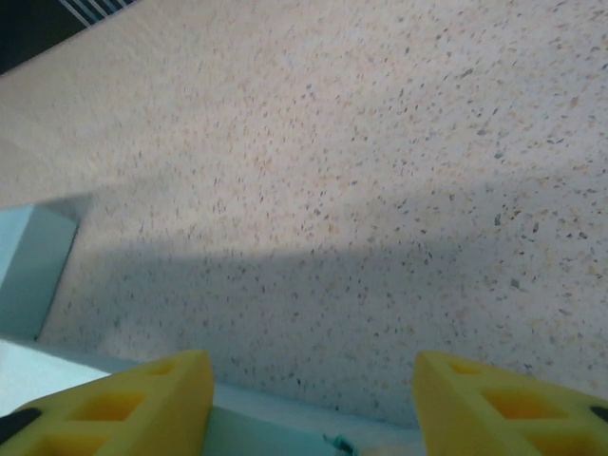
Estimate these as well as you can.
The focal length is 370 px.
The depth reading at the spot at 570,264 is 6 inches.
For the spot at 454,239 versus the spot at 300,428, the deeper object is the spot at 454,239.
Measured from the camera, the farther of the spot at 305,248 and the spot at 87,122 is the spot at 87,122.
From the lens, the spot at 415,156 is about 8 inches away.
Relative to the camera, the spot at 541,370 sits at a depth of 6 inches.
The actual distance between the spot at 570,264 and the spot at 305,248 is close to 5 inches.
